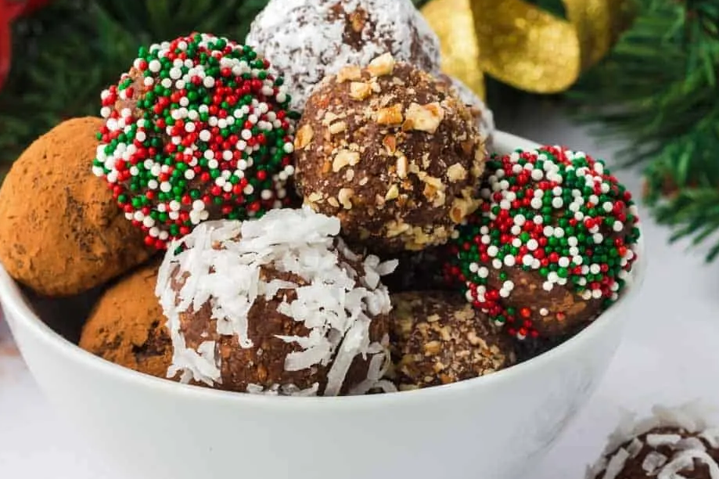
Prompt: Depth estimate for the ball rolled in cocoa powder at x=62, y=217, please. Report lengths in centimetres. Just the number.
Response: 27.4

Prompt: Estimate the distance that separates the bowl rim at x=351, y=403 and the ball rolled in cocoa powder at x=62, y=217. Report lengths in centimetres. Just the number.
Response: 6.7

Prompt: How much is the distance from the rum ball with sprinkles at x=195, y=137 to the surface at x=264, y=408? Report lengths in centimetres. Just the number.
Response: 5.1

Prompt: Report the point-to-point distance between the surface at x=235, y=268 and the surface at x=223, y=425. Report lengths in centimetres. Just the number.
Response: 2.4

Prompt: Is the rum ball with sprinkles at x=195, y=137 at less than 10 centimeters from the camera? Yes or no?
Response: no

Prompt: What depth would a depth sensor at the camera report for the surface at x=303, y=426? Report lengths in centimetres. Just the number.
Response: 23.9

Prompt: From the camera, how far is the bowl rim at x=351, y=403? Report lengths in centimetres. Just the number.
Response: 23.7

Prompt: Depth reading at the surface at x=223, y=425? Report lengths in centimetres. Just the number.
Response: 24.1

